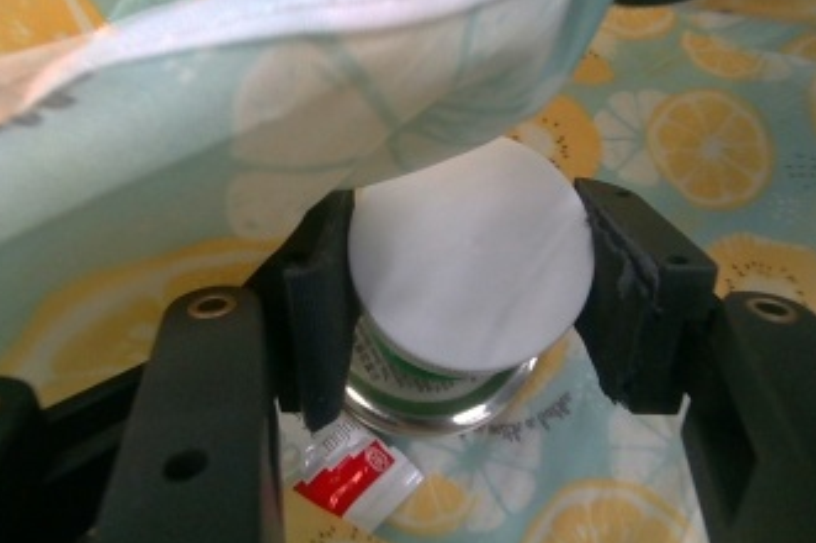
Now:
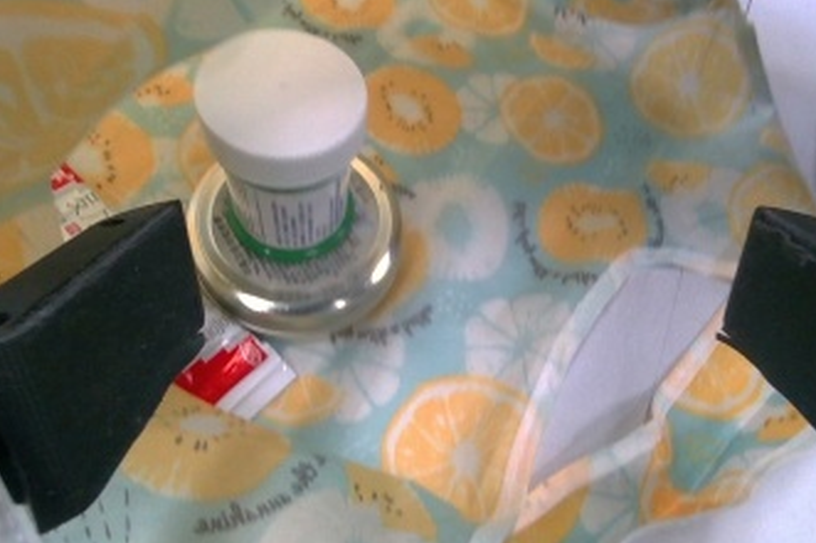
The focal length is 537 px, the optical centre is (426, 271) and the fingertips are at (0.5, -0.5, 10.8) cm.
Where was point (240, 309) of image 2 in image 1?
[363, 411]
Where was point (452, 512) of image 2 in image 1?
out of view
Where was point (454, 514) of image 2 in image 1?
out of view
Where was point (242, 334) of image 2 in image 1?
[367, 440]
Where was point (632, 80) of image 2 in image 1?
[813, 93]
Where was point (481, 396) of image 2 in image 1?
[627, 506]
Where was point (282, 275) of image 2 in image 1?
[417, 384]
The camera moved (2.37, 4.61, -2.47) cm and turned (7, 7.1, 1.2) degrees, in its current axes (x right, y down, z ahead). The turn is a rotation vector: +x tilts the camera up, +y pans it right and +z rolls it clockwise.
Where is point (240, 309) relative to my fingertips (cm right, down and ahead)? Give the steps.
In image 1: (363, 411)
Lens distortion: small
Without the rotation = (363, 411) rotated by (-7, -7.1, -1.2) degrees = (294, 490)
Disparity in y = 490 - 309 = 181 px
Pixels from centre = 490 - 271 = 219 px
Depth = (focal length * move down - pixels from centre * move ahead) / disparity = (537 * 4.61 - 219 * (-2.47)) / 181 = (2475.57 - (-540.93)) / 181 = 3016.5 / 181 = 16.7 cm
Right of the camera = (x - centre x) * depth / focal length = (240 - 426) * 16.7 / 537 = -5.8 cm
Down from the camera = (y - centre y) * depth / focal length = (309 - 271) * 16.7 / 537 = 1.2 cm
From the fingertips = (right, down, depth) - fingertips = (-5.8, 1.2, 16.7) - (0.5, -0.5, 10.8) = (-6.3, 1.7, 5.9) cm
Would closing now pinch that exact spot? no
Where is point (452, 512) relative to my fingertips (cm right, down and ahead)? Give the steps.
In image 1: out of view, so can't triangulate
Estimated depth: about 15.3 cm
Right of the camera = (x - centre x) * depth / focal length = (452 - 426) * 15.3 / 537 = 0.7 cm
Down from the camera = (y - centre y) * depth / focal length = (512 - 271) * 15.3 / 537 = 6.9 cm
From the fingertips = (right, down, depth) - fingertips = (0.7, 6.9, 15.3) - (0.5, -0.5, 10.8) = (0.2, 7.4, 4.5) cm
Would closing now pinch that exact spot? no
